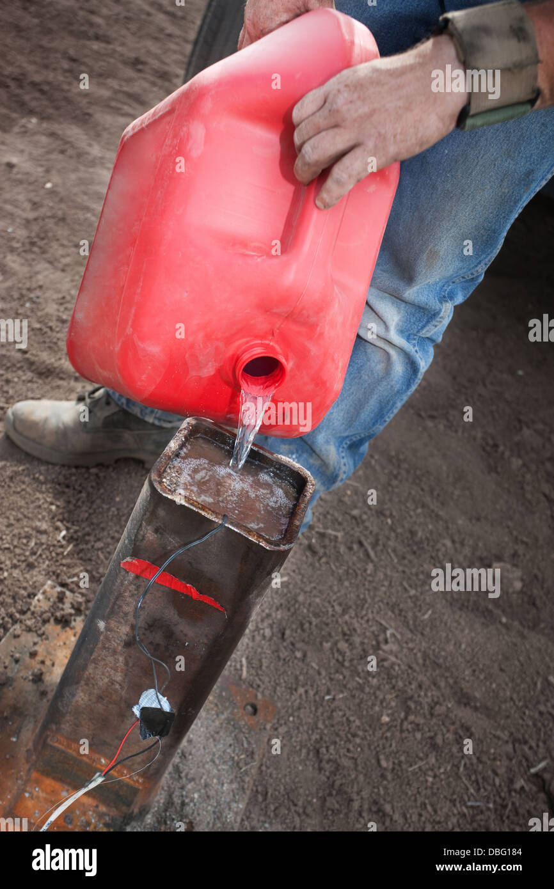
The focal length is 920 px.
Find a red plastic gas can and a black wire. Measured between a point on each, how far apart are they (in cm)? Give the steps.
Red plastic gas can: pixel (231, 241), depth ≈ 79.8 cm
Black wire: pixel (141, 601), depth ≈ 79.3 cm
Offset in the image plane ≈ 32.2 cm
Depth offset = 79.8 - 79.3 = 0.5 cm
Distance = √(offset in the image plane² + depth offset²) = √(32.2² + 0.5²) = 32.2 cm
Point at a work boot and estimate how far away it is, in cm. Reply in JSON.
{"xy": [84, 430], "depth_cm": 127.5}
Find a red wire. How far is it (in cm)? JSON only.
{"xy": [120, 747], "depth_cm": 89.4}
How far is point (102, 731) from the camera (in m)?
0.891
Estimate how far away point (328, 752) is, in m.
1.144
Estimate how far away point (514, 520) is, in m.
1.556
